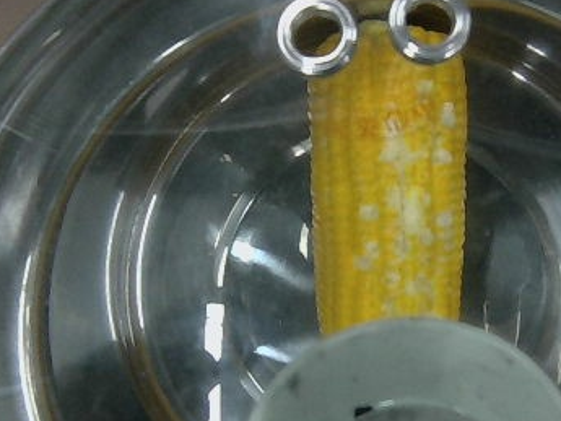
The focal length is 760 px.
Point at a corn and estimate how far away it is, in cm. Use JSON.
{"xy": [387, 116], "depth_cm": 22.8}
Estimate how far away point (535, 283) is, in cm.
29.1
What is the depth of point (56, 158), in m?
0.20
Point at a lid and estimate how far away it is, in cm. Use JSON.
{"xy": [104, 278], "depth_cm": 25.1}
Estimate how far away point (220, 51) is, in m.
0.20
